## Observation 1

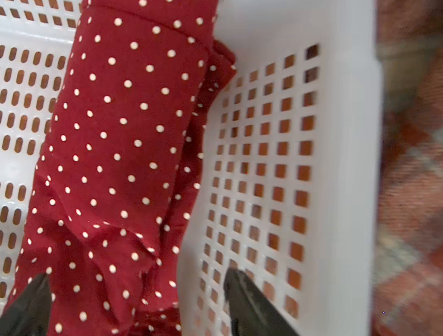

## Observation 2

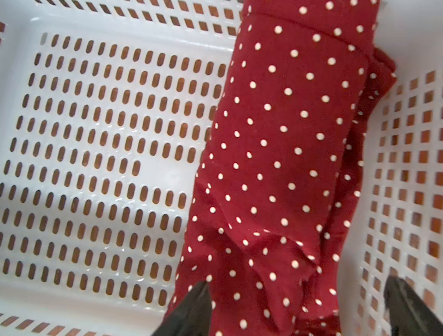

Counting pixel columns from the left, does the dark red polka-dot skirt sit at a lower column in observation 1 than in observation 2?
yes
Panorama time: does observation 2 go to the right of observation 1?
no
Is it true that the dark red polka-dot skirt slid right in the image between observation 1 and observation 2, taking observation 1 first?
yes
